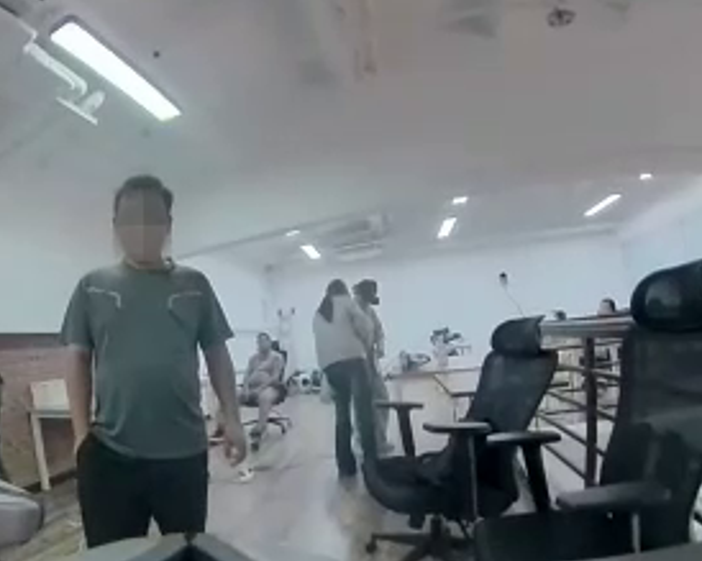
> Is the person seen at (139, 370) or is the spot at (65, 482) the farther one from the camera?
the spot at (65, 482)
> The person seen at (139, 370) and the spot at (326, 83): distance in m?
3.42 metres
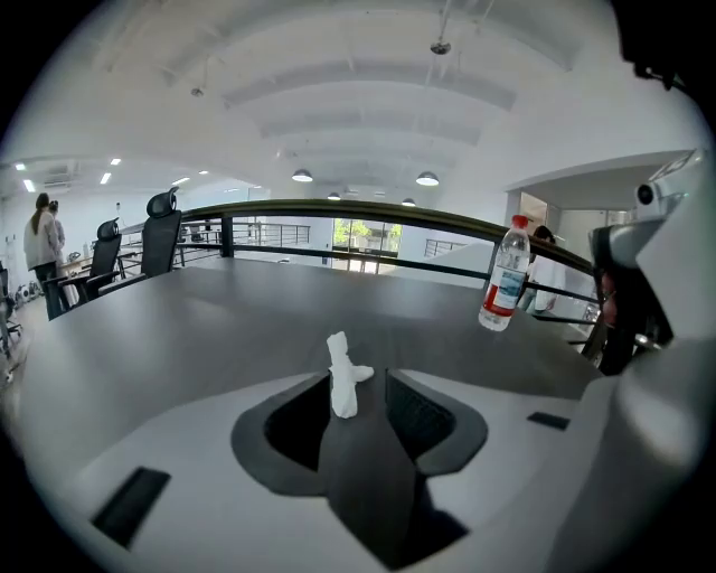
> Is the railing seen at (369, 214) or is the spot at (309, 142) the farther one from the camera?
the spot at (309, 142)
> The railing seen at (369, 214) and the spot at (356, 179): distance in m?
5.61 metres
